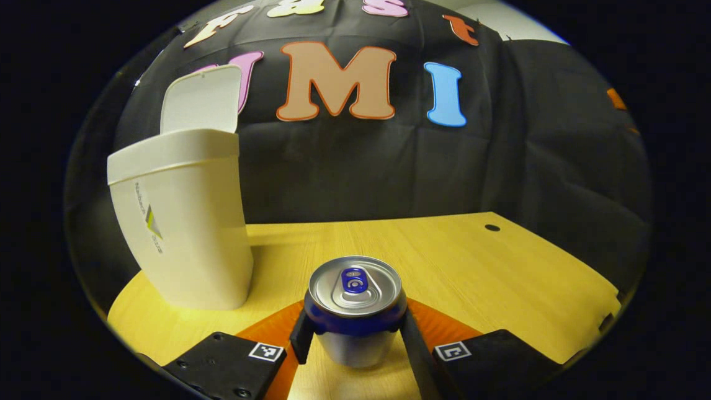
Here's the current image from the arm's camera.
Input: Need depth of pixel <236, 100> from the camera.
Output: It's 27.7 centimeters away.
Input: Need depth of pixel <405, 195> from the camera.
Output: It's 61.1 centimeters away.
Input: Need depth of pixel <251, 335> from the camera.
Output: It's 7.1 centimeters away.
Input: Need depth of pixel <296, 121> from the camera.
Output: It's 47.8 centimeters away.
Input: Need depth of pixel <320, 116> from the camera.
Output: It's 48.6 centimeters away.
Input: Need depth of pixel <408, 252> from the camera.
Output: It's 40.4 centimeters away.
